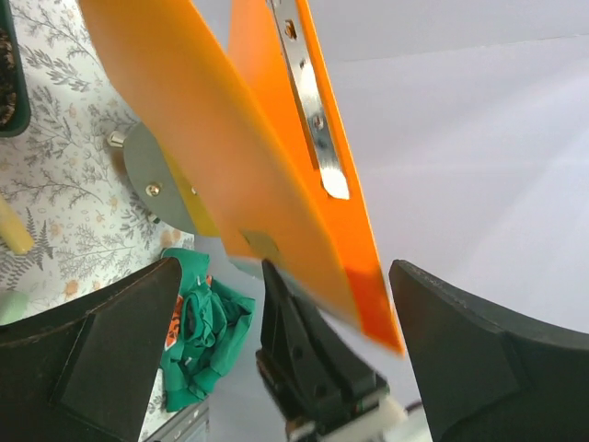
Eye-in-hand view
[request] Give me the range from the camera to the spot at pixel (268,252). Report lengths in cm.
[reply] 26.9 cm
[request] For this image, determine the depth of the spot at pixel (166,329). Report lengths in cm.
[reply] 13.8 cm
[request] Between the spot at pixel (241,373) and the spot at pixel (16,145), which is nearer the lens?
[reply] the spot at pixel (16,145)
